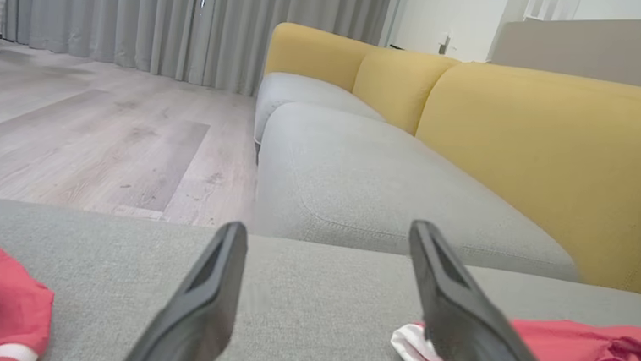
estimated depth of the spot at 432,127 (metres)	1.594
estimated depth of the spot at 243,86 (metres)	3.594
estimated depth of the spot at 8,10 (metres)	3.142
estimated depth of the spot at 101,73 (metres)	2.955
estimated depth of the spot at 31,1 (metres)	3.158
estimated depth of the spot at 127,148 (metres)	1.675
